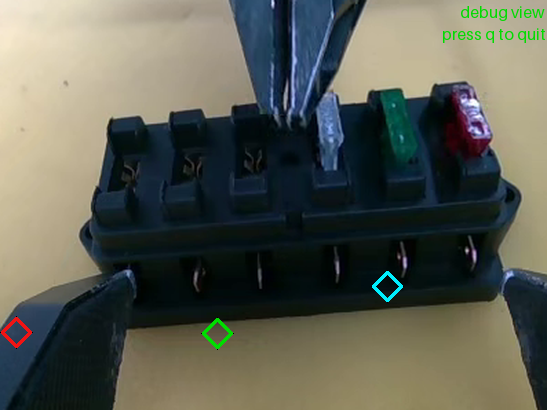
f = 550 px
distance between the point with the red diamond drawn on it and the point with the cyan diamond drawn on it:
3.1 in
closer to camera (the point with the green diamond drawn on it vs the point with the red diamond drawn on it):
The point with the red diamond drawn on it
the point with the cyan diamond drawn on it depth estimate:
4.7 in
